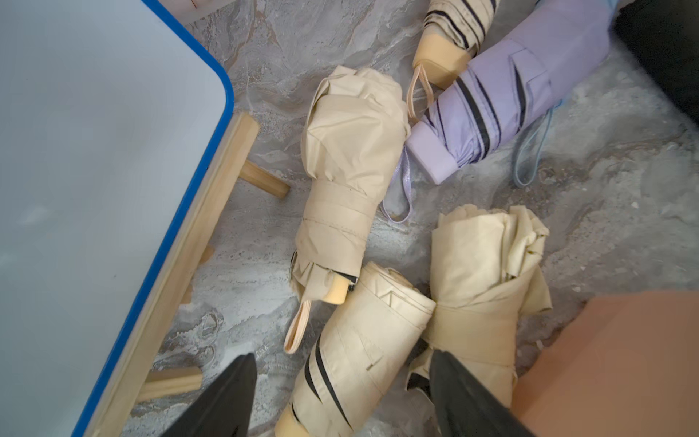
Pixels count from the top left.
Is the gripper's aim off the cream umbrella @ (358, 129) by no more than 40mm? Return a boolean. False
I need the approach-axis distance from the fingertips to the cream umbrella @ (358, 129). Use millimetres. Reply in plain English. 124mm along the approach axis.
How far ahead, along the approach direction, is the cream fabric @ (486, 278) from the gripper fingers in millimetres? Reply in plain English. Around 75mm to go.
